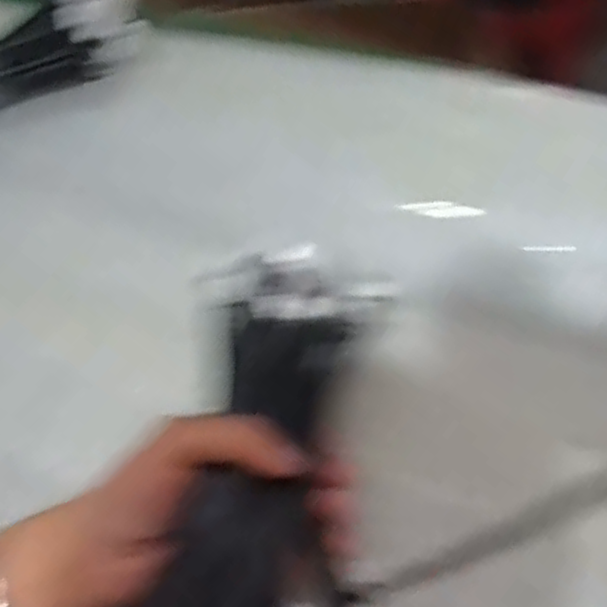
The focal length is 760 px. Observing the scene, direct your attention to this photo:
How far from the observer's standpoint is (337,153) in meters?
0.47

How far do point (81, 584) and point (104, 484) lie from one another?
4.1 centimetres

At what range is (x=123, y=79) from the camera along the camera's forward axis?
51.8cm

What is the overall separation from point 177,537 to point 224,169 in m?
0.24

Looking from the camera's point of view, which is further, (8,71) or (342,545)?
(8,71)

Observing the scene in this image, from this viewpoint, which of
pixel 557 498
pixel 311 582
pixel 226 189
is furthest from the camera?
pixel 226 189

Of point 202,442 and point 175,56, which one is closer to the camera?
point 202,442

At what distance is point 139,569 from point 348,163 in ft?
0.90

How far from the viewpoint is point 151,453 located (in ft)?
1.01

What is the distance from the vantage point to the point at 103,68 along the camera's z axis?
1.708 ft

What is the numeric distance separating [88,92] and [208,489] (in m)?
0.34

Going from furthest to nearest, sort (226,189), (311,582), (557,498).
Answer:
(226,189)
(311,582)
(557,498)

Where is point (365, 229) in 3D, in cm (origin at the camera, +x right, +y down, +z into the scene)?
(3.6, -4.4, 46.2)

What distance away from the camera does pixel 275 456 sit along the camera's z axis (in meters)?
0.30

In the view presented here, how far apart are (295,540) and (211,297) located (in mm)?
129

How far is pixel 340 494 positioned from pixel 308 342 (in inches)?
2.91

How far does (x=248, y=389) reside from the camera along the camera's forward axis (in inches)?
13.37

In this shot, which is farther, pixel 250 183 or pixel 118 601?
pixel 250 183

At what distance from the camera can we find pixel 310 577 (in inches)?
11.70

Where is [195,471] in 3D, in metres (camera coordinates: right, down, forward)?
(-0.044, 0.068, 0.303)

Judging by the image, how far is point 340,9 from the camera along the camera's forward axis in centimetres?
113.0

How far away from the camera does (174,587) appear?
29.6cm

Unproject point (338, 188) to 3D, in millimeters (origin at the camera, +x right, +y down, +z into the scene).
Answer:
(20, -69, 467)
